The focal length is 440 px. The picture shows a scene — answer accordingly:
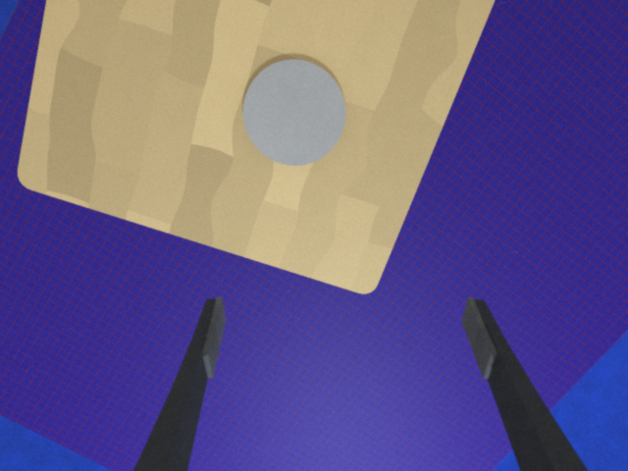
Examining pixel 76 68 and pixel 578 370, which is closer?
pixel 76 68

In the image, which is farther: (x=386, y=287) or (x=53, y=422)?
(x=53, y=422)

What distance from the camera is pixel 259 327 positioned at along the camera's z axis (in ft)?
1.441

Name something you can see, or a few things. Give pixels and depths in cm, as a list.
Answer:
- coaster (294, 112): 38.0 cm

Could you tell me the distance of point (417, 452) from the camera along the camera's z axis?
48.7 cm

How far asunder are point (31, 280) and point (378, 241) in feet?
1.095

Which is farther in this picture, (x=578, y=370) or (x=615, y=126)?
(x=578, y=370)

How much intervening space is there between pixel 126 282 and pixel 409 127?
304mm

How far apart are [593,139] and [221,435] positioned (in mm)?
473

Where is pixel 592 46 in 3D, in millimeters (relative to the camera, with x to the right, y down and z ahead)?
(240, -163, 377)

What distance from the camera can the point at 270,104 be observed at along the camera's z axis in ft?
1.238

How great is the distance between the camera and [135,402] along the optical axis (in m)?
0.459

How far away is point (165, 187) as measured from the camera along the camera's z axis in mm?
398

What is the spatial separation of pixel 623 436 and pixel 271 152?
1.465 metres

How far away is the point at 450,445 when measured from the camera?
486mm

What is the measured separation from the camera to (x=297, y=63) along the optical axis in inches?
14.53

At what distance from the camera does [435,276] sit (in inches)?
16.93

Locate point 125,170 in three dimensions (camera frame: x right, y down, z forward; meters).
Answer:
(-0.170, -0.059, 0.393)
